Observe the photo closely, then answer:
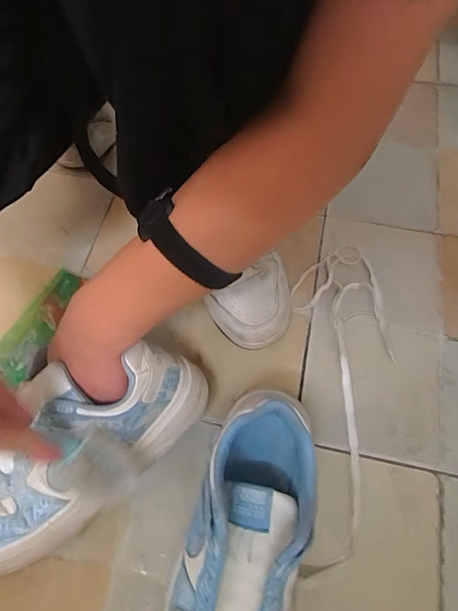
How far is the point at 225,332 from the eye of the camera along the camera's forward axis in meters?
0.457

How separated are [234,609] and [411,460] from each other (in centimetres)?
23.0

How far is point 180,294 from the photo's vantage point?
0.295 meters

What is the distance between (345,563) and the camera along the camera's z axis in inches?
14.72

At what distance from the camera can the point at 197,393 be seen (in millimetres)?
396

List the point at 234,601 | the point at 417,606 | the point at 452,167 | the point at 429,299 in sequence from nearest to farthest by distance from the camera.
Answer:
the point at 234,601
the point at 417,606
the point at 429,299
the point at 452,167

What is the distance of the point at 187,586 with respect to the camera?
328 millimetres

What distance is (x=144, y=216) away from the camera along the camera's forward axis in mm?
292

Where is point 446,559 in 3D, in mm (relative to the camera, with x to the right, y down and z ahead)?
(214, 249, 387)

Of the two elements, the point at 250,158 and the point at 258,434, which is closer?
the point at 250,158

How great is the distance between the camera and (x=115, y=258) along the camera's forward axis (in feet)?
0.998

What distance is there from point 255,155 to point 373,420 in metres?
0.326

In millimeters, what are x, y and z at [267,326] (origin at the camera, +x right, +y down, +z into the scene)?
(42, 24, 434)

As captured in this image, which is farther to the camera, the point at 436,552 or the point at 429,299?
the point at 429,299

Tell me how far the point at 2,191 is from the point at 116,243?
0.219 meters

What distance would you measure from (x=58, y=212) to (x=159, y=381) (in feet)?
1.067

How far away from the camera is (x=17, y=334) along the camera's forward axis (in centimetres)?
46.0

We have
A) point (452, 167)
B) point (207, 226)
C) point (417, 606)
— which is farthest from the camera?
point (452, 167)

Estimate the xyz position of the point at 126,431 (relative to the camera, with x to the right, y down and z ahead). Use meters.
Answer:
(-0.090, 0.110, 0.344)

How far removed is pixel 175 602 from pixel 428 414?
1.032 feet

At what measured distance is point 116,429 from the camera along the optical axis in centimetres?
33.9

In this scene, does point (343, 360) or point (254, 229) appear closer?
point (254, 229)

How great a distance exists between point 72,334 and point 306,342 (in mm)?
266
